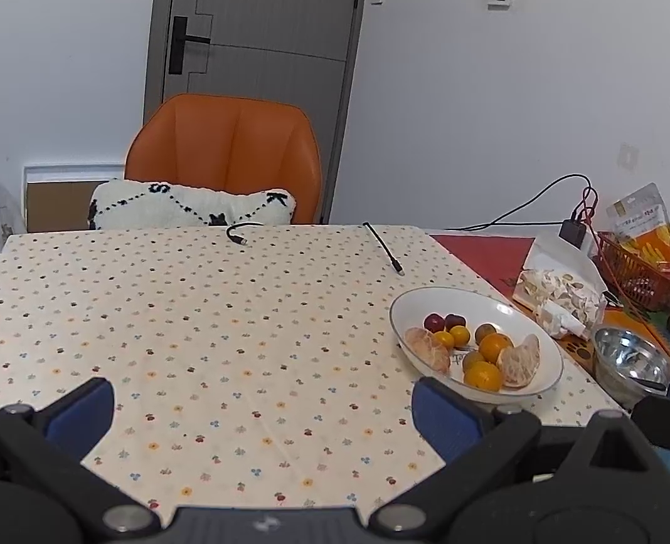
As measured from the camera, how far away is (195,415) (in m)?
0.361

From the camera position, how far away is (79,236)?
1.993 feet

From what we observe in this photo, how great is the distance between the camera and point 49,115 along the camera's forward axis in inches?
58.59

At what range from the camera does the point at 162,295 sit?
0.515m

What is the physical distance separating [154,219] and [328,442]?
30.10 inches

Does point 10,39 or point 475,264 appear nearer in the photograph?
point 475,264

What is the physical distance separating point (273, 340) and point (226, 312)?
0.236ft

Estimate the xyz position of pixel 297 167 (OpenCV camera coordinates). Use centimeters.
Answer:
(-8.7, -24.9, 108.7)

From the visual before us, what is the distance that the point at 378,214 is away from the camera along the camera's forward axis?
1.880 meters

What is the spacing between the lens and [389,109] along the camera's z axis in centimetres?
175.5

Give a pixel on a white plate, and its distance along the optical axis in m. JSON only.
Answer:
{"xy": [408, 303], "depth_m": 0.543}

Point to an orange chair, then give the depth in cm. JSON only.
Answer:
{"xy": [226, 153], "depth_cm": 112.4}

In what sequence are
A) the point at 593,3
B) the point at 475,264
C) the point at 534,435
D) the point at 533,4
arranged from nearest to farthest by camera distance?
1. the point at 534,435
2. the point at 475,264
3. the point at 593,3
4. the point at 533,4

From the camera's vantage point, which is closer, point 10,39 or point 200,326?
point 200,326

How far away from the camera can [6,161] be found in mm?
1473

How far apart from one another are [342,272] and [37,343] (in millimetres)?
411

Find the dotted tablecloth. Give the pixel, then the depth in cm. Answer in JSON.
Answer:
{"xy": [195, 316], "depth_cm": 48.9}

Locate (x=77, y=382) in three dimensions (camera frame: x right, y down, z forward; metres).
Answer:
(-0.223, 0.099, 0.356)

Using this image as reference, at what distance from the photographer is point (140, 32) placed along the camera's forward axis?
1517mm

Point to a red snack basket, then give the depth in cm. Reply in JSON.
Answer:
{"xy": [640, 272], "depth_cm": 79.7}

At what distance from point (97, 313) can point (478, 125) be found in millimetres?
1246
